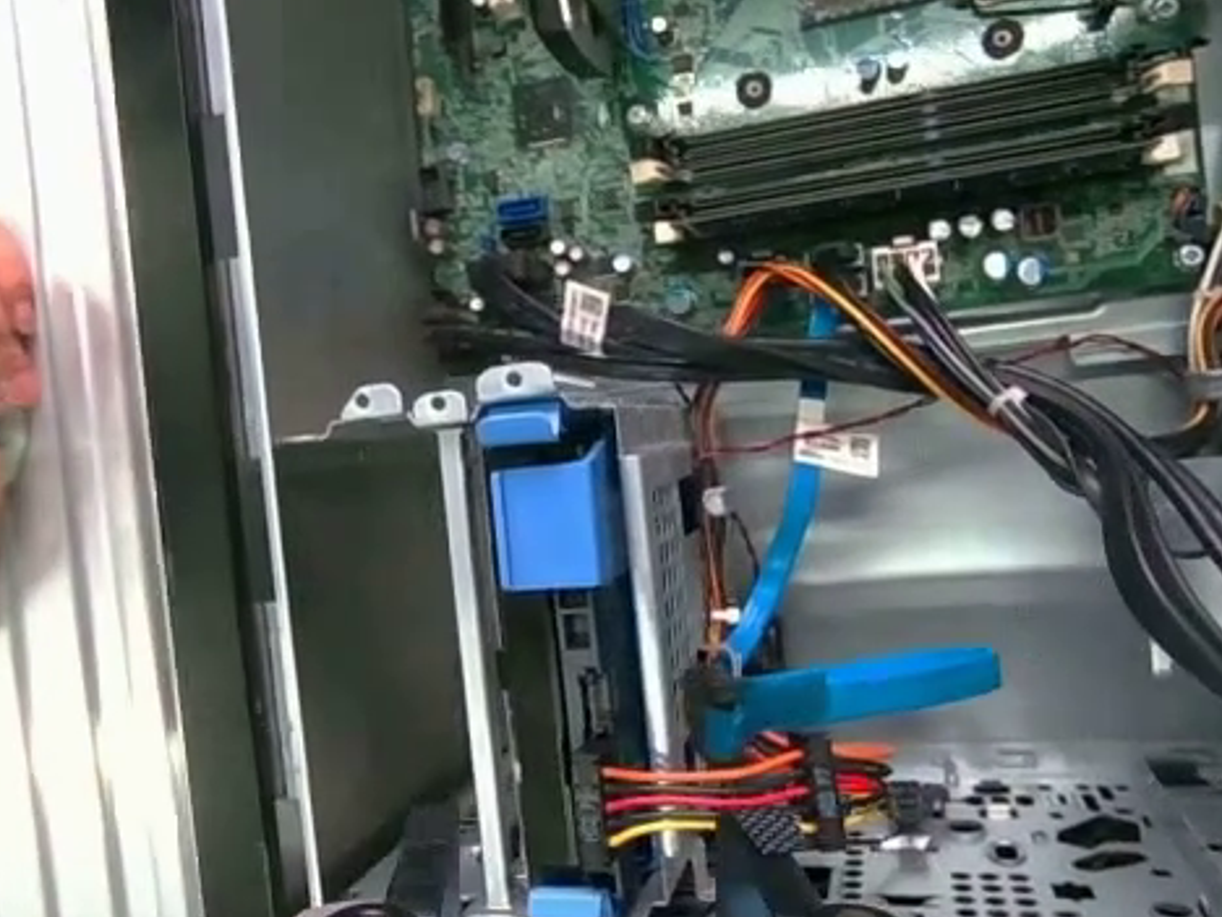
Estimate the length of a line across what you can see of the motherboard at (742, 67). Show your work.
Physical span ~ 24.4 cm
Endpoints: (416, 67), (1191, 67)
Span in pixels = 1191 - 416 = 775 px
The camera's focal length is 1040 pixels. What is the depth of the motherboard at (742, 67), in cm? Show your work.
Depth = focal length * physical span / span in pixels = 1040 * 24.4 / 775 = 32.7 cm
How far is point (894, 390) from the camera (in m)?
0.291
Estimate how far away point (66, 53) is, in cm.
45.4
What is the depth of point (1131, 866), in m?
0.262
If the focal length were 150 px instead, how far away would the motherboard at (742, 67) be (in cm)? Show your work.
Depth = focal length * physical span / span in pixels = 150 * 24.4 / 775 = 4.7 cm
